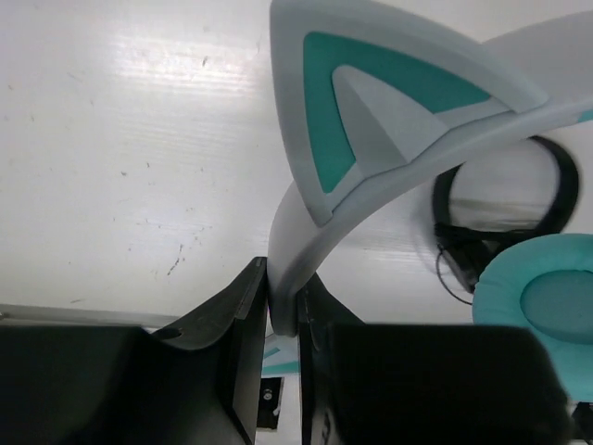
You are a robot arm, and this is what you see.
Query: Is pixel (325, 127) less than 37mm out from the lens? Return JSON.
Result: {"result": false}
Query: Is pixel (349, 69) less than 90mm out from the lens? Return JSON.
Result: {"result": true}
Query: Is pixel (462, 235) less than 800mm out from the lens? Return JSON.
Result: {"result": true}
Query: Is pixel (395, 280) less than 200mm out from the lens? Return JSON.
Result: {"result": false}
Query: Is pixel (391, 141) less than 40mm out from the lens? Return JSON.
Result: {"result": false}
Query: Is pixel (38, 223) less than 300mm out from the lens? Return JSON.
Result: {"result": false}
